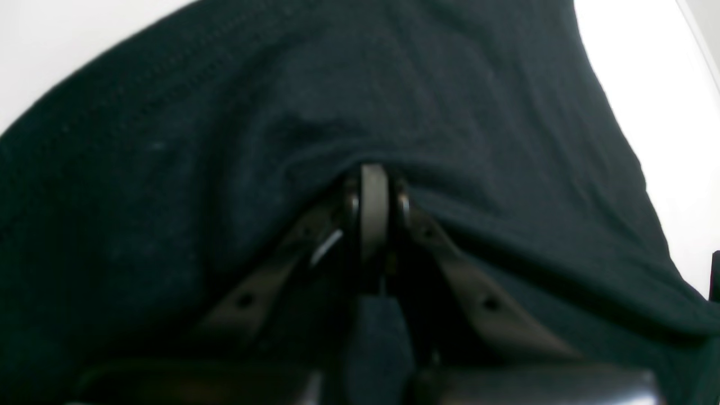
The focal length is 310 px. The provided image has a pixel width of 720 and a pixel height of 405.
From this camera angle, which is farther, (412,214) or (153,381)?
(412,214)

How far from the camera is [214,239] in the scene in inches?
4.10

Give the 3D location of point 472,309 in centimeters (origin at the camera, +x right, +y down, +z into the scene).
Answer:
(2.2, 2.1, 6.3)

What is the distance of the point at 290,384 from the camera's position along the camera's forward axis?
3.8cm

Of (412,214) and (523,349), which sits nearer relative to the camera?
(523,349)

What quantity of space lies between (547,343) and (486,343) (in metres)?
0.01

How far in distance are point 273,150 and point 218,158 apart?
19 millimetres

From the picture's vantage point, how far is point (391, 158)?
13.8 centimetres

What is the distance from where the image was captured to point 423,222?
0.09 metres

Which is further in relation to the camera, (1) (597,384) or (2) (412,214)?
(2) (412,214)

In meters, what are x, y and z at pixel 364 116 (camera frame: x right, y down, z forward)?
(-0.001, -0.040, 0.138)

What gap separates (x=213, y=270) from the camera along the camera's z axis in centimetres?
10.3

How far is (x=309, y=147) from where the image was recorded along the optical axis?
123mm

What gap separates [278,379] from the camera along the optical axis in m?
0.04

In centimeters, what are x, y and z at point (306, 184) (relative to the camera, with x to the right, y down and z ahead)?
(-2.3, -0.8, 11.9)

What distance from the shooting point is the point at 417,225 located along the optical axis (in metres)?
0.09

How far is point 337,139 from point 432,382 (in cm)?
10.6

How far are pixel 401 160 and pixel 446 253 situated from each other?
7.0cm

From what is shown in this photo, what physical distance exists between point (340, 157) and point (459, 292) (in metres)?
0.08

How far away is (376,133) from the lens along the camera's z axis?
0.458 feet

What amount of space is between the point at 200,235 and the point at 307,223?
0.135 feet
